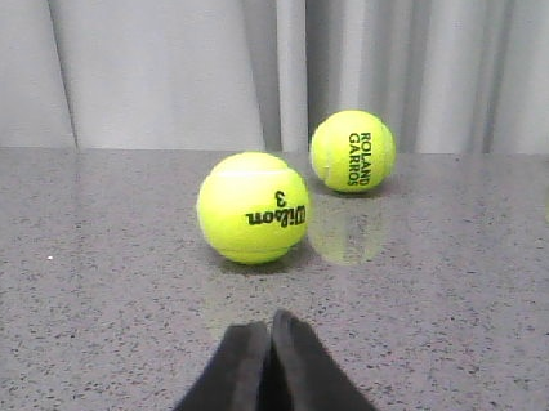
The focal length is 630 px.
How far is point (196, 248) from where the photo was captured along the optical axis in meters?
0.417

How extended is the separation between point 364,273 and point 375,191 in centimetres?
16.2

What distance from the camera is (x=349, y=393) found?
8.9cm

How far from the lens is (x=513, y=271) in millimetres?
383

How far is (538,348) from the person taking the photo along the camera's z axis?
301mm

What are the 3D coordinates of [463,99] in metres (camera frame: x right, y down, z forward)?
(0.186, -0.104, 0.631)

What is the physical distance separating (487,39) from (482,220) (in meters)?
0.238

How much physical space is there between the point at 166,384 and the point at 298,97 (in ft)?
1.359

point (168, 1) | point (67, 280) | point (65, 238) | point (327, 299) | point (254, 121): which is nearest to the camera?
point (327, 299)

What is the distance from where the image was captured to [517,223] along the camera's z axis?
45.8 cm

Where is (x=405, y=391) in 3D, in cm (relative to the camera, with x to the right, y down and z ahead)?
(5.6, 7.9, 26.9)

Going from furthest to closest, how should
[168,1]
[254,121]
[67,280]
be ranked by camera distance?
[254,121] > [168,1] > [67,280]

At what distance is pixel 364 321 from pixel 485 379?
0.068 m

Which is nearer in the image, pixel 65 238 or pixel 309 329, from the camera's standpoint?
pixel 309 329

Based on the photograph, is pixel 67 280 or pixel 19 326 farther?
pixel 67 280

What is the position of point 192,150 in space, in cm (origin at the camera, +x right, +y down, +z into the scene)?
(-8.5, -5.8, 65.9)

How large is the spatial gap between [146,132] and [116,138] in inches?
1.28

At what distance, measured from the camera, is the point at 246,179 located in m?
0.360

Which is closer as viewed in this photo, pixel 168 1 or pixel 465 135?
pixel 168 1

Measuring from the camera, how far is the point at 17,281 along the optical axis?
37.0 centimetres

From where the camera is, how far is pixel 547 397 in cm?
26.6

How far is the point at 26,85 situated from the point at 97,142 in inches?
3.40

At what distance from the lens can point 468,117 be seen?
0.641 meters
